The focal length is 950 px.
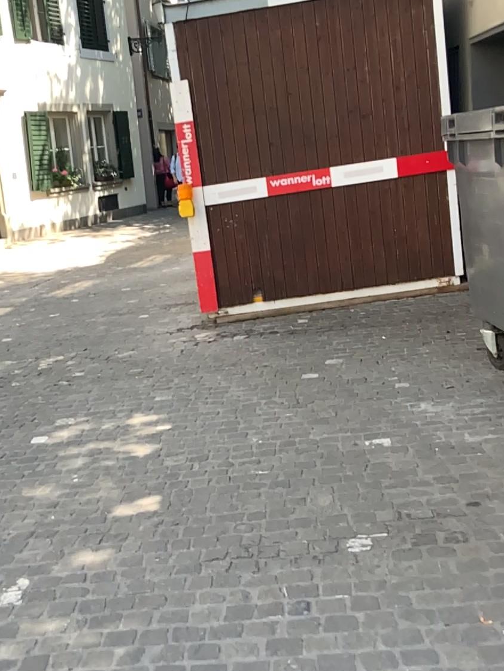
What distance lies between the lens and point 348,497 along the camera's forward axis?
11.9 feet

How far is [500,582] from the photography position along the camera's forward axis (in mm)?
2822

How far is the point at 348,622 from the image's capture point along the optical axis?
2.67 meters

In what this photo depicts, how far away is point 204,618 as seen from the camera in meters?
2.76

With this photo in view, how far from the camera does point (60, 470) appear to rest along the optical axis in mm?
4358

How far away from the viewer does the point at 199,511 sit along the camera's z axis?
3637mm

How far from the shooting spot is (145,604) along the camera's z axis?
2.88 metres
